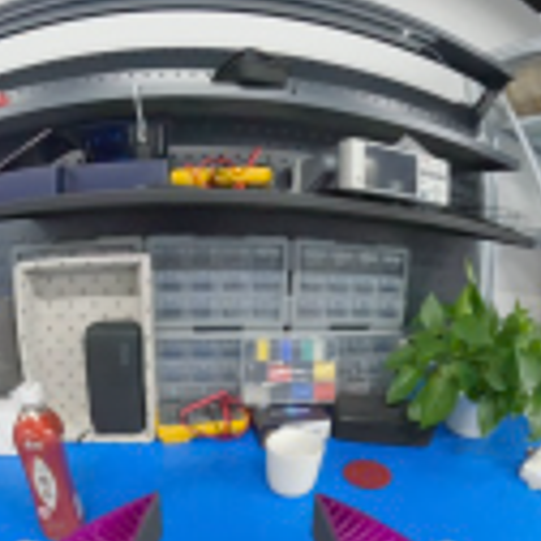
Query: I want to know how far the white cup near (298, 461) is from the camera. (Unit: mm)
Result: I'd say 480 mm.
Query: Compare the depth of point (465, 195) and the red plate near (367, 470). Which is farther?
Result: The more distant is point (465, 195).
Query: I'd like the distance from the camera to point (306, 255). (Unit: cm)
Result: 77.6 cm, roughly.
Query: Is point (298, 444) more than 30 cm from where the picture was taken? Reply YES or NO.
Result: YES
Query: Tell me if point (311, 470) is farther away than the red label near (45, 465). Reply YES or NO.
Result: YES
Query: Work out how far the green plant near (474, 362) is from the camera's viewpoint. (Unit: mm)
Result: Roughly 644 mm.
